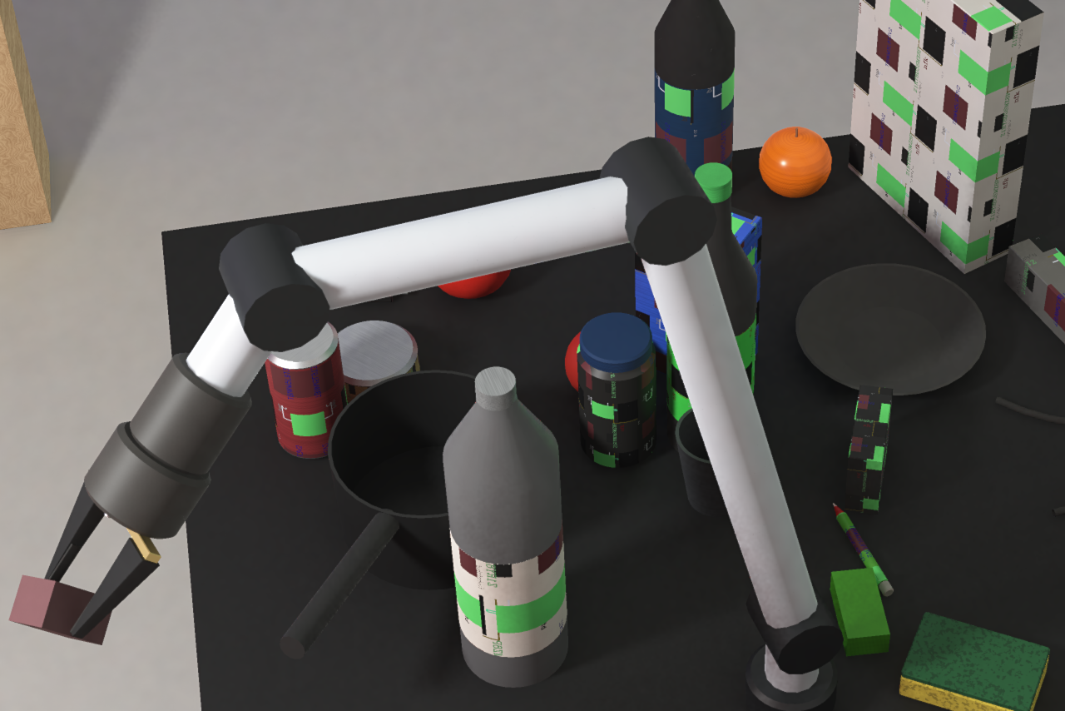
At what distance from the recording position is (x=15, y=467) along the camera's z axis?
9.970 ft

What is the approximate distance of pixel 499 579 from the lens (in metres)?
1.84

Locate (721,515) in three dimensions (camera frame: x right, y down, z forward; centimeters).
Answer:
(16.3, 13.8, 205.3)

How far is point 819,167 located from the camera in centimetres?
230.4

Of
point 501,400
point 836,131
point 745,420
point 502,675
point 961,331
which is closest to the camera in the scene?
point 745,420

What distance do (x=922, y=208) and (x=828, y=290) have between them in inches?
5.42

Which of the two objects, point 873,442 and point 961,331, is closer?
point 873,442

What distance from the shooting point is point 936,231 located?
226.9cm

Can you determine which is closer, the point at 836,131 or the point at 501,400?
the point at 501,400

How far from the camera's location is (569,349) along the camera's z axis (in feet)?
7.01

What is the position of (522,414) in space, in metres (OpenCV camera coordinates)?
(-0.007, 0.044, 1.765)

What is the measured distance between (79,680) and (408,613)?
921 mm

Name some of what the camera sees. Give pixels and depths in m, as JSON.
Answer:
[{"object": "jar", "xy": [616, 390], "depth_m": 2.022}, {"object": "plate", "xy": [890, 328], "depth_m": 2.203}]

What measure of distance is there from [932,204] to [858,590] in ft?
1.51

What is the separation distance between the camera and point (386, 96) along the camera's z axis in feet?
11.62

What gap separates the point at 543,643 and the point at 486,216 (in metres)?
0.54

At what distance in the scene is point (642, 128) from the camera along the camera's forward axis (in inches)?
136.37

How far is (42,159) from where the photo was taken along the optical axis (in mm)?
3376
